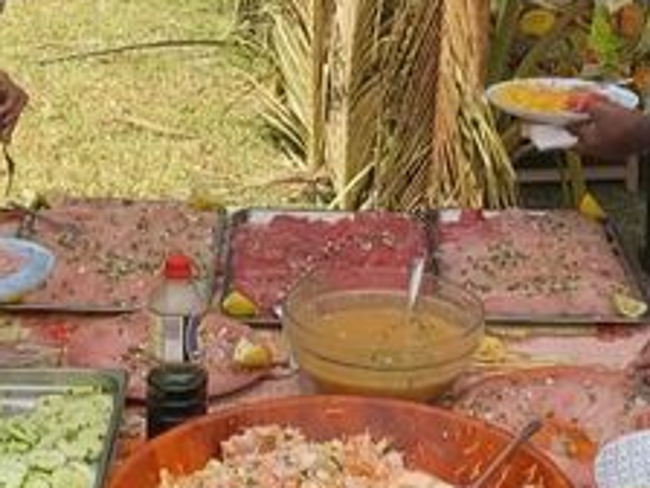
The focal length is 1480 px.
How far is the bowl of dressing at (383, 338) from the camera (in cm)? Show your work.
Endpoints: (284, 332), (484, 338)
Actual span ≈ 37.0 cm
Span in the image = √((484 − 284)² + (338 − 332)²) = 200 px
Depth = focal length × actual span ÷ span in the image = 1480 × 37.0 ÷ 200 = 273.8 cm
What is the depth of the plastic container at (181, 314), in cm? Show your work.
Endpoints: (178, 252), (178, 363)
Actual span ≈ 19.6 cm
Span in the image = 363 − 252 = 111 px
Depth = focal length × actual span ÷ span in the image = 1480 × 19.6 ÷ 111 = 261.3 cm
